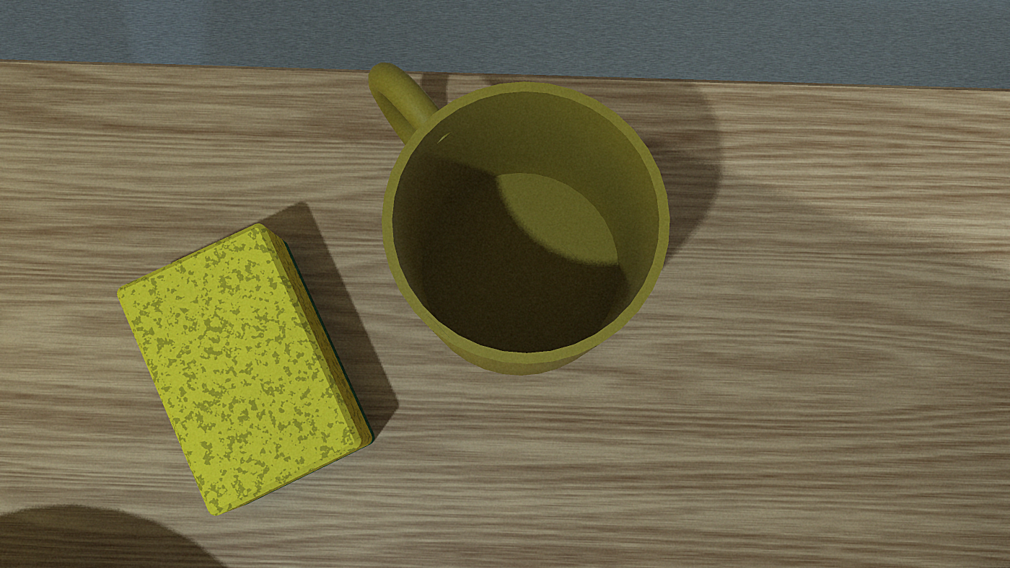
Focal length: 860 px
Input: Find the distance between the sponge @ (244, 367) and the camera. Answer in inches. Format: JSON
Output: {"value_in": 11.6}
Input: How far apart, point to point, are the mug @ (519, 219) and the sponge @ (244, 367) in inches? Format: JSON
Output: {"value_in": 4.6}
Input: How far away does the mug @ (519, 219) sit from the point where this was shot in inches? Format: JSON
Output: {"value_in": 13.2}
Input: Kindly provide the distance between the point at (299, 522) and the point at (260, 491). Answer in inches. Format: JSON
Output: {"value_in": 1.5}
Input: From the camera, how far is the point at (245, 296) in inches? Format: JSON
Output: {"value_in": 11.8}
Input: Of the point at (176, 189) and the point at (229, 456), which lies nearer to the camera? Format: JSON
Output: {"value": "point at (229, 456)"}
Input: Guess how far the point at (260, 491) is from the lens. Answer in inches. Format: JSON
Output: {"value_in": 11.4}
